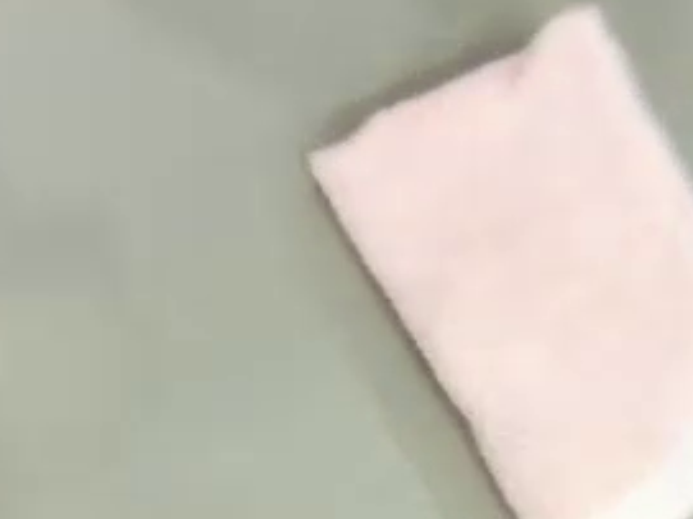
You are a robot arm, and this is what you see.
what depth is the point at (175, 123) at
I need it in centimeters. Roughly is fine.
roughly 50 centimeters
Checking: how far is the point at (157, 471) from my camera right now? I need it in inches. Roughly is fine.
roughly 18 inches
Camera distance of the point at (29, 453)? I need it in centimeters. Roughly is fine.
roughly 44 centimeters
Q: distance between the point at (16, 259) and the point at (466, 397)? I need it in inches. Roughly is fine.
roughly 10 inches
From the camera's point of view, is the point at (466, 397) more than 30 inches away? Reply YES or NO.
NO
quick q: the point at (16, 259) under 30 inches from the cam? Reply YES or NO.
YES
